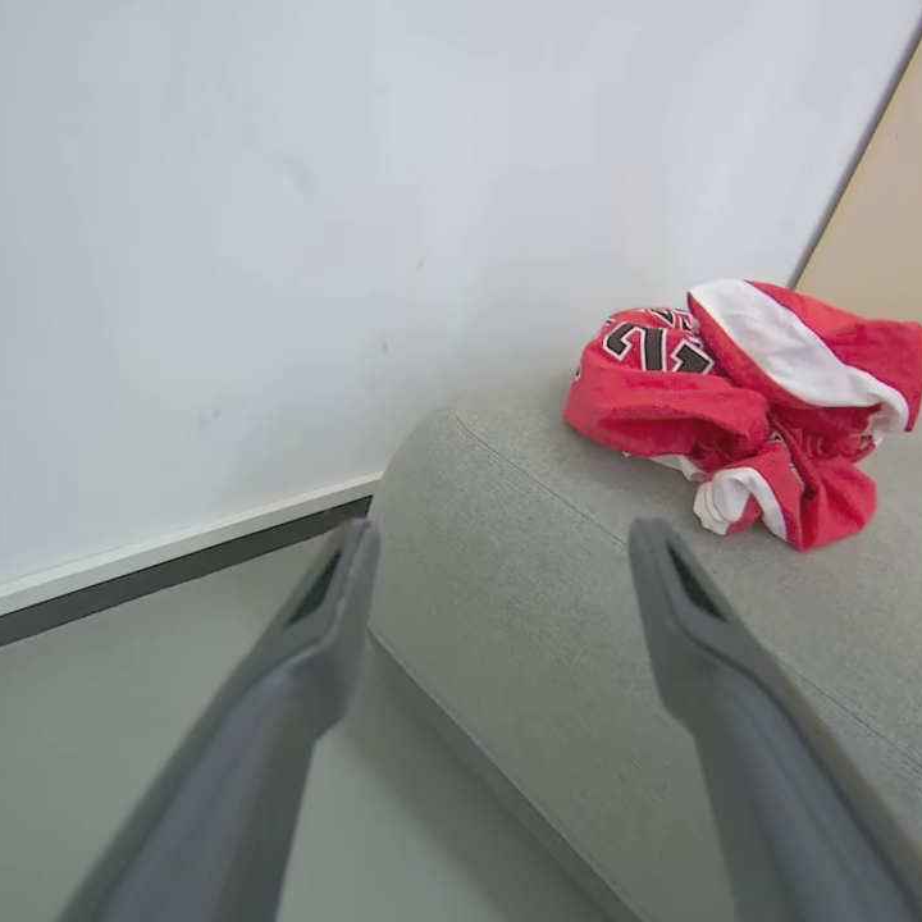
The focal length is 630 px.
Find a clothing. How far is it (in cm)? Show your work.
Location: (752, 388)
Edges: (580, 365), (876, 444)
Span in the image = √((876 - 580)² + (444 - 365)²) = 306 px
Actual span ≈ 20.6 cm
Depth = focal length · actual span / span in the image = 630 · 20.6 / 306 = 42.4 cm
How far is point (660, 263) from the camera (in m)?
1.056
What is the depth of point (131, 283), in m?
0.482
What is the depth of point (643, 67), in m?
0.756
